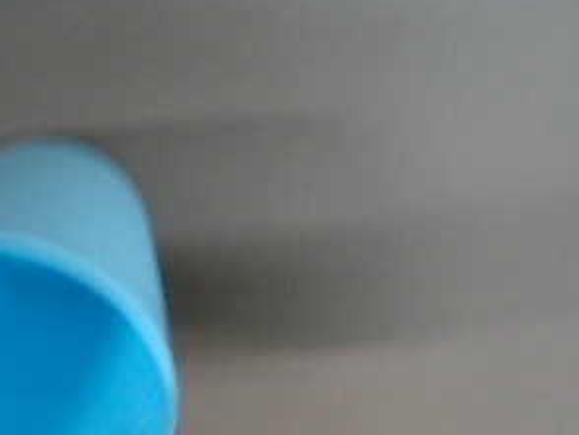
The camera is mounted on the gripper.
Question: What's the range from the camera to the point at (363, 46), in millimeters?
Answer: 204 mm

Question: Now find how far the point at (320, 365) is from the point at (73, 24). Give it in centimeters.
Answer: 12.7 cm

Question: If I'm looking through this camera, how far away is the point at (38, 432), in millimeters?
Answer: 186 mm

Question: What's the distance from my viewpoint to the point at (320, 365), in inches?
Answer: 9.7 in

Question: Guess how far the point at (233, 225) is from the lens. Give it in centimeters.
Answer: 22.1 cm

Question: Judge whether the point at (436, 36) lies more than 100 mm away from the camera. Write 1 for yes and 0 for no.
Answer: 1

